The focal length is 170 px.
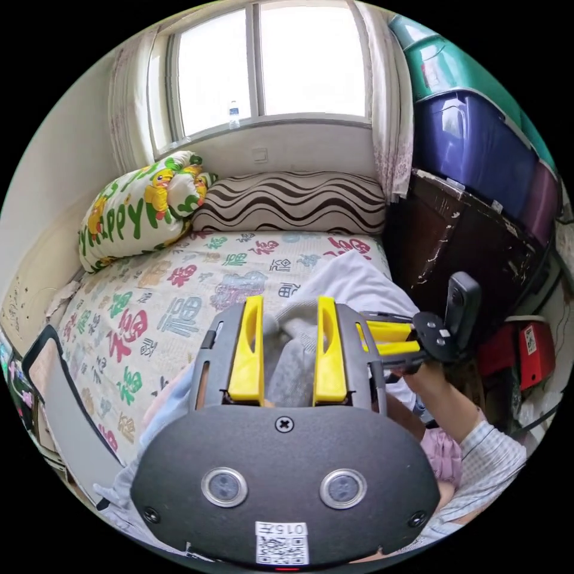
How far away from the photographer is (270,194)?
0.702 metres

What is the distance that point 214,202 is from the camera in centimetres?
73.9
